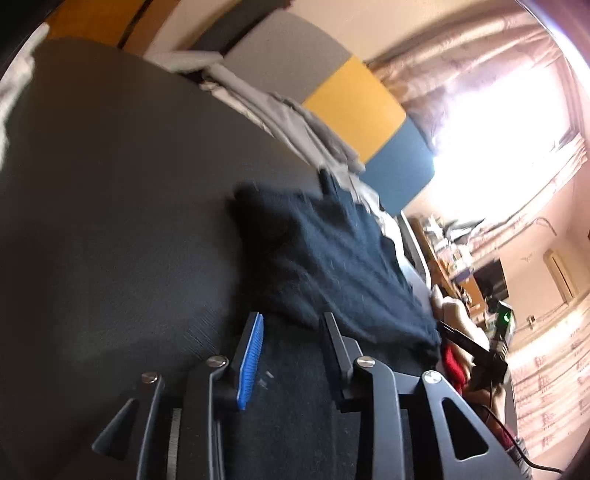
Which has the larger depth value, the surface at [137, 329] or the surface at [287, 394]?
Answer: The surface at [287, 394]
What's the straight distance from the surface at [403, 184] over to the surface at [205, 321]?
Answer: ~115.6cm
What's the z-distance of the surface at [205, 321] from the camera?
Answer: ~12.7cm
Which is more close to camera, the surface at [288, 382] or the surface at [403, 184]?
Answer: The surface at [288, 382]
I need to know which is nearer the camera, the surface at [460, 367] or the surface at [380, 192].
Answer: The surface at [460, 367]
distance the surface at [460, 367] and the surface at [288, 382]
Answer: ~57.3cm
So how far is the surface at [380, 192] from the surface at [137, 329]?
Answer: ~111.9cm
